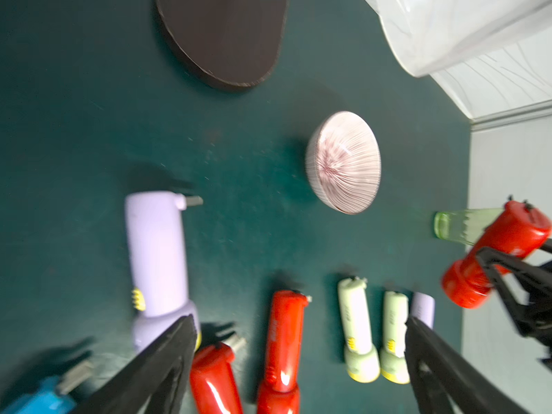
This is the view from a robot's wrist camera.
Current distance from fingertips to the lavender flashlight near (158, 251)? Round it. Say it as you would aloud.
thirteen centimetres

